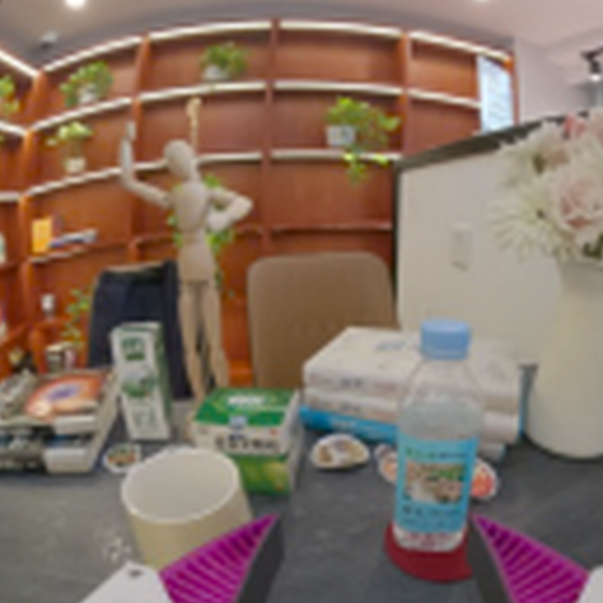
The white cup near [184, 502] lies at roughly 26 centimeters from the camera.
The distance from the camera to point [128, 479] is 23 centimeters.
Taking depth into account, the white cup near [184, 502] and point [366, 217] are 233 centimeters apart.
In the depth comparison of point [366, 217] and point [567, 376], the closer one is point [567, 376].
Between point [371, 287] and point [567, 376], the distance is 76 centimeters.
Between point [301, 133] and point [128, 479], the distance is 234 centimeters.
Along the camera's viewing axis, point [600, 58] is 176 centimeters out.
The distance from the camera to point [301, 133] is 229 centimeters.
